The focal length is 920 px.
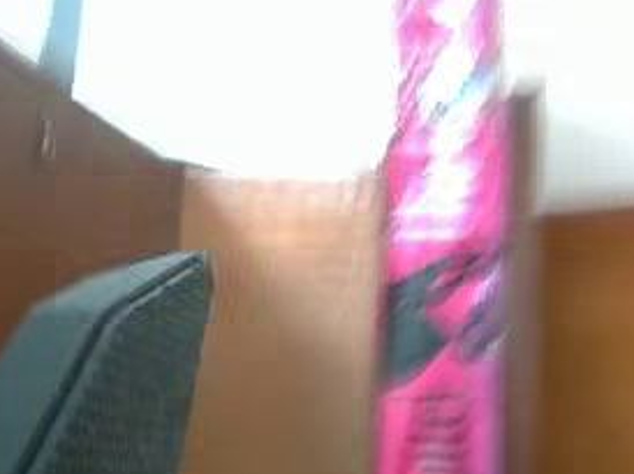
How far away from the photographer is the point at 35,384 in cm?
7.3

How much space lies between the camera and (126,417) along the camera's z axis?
0.265ft

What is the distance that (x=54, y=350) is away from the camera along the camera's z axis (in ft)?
0.251

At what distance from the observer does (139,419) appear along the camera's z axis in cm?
8.4

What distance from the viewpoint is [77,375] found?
0.244 feet
